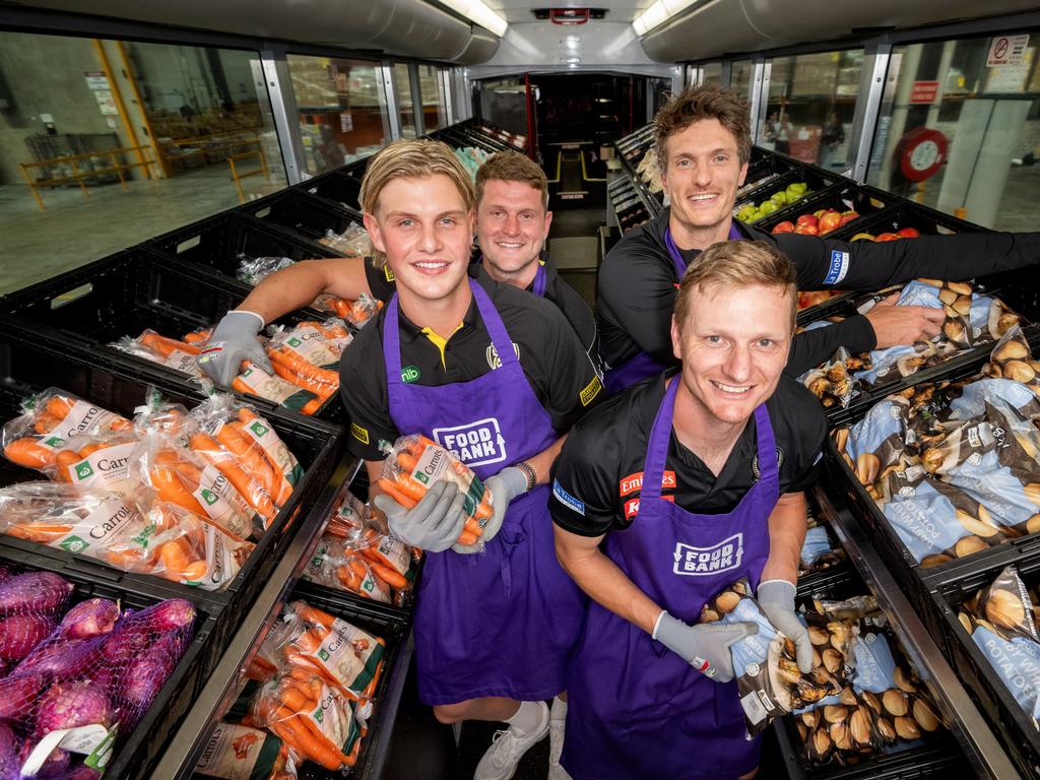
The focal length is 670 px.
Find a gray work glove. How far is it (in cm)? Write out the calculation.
Position in the image: (703, 644)
Edge pixels: (653, 632), (731, 653)
Span in pixels = √((731 − 653)² + (653 − 632)²) = 81 px
Physical span ≈ 13.3 cm
Depth = focal length × physical span ÷ span in pixels = 670 × 13.3 ÷ 81 = 110.0 cm
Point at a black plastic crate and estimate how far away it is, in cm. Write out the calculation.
Position in the image: (232, 245)
Edge pixels: (148, 243), (336, 253)
Span in pixels = √((336 − 148)² + (253 − 243)²) = 188 px
Physical span ≈ 50.4 cm
Depth = focal length × physical span ÷ span in pixels = 670 × 50.4 ÷ 188 = 179.6 cm
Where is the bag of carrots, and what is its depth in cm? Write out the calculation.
Position in the image: (245, 452)
Edge pixels: (201, 403), (287, 501)
Span in pixels = √((287 − 201)² + (501 − 403)²) = 130 px
Physical span ≈ 22.2 cm
Depth = focal length × physical span ÷ span in pixels = 670 × 22.2 ÷ 130 = 114.4 cm
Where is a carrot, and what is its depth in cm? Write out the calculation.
Position in the image: (273, 466)
Edge pixels: (245, 406), (287, 501)
Span in pixels = √((287 − 245)² + (501 − 406)²) = 104 px
Physical span ≈ 17.7 cm
Depth = focal length × physical span ÷ span in pixels = 670 × 17.7 ÷ 104 = 114.0 cm
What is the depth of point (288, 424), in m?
1.21
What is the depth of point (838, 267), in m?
1.48
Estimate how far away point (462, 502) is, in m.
1.11
